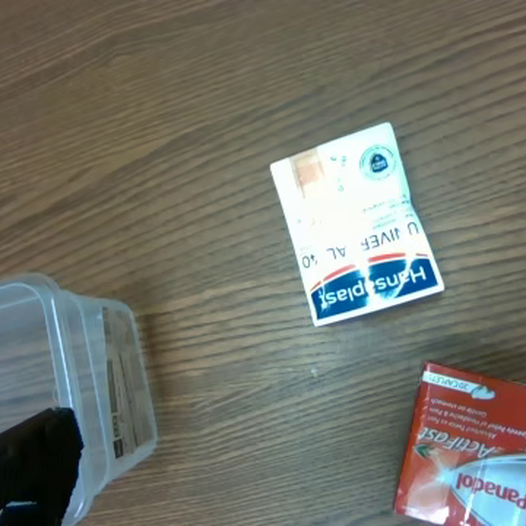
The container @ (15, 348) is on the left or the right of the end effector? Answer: Left.
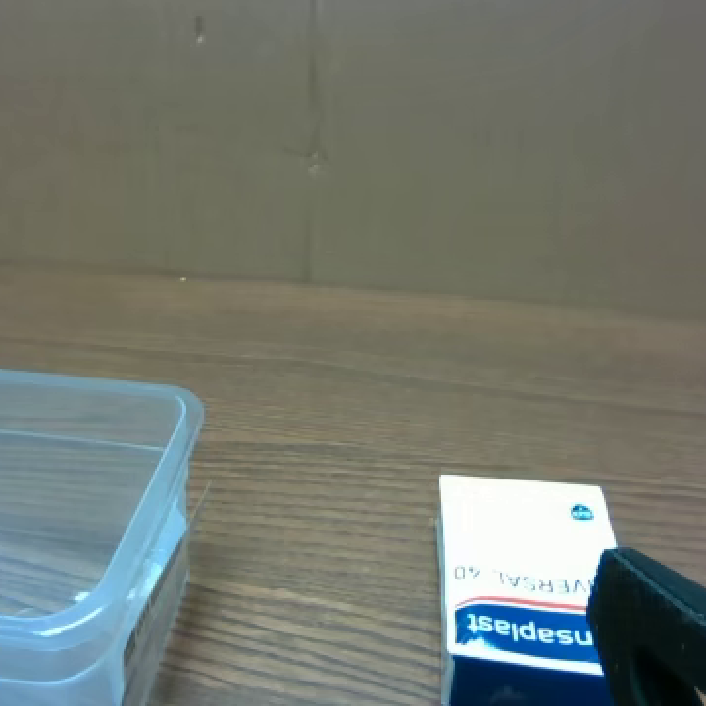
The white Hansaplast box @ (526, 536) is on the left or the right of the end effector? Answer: Right.
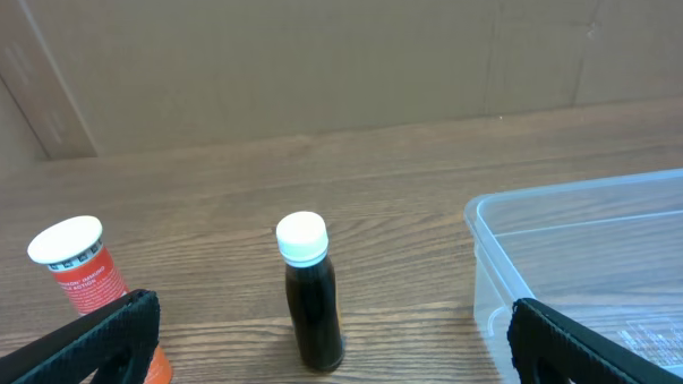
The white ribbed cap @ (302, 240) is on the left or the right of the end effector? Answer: Left.
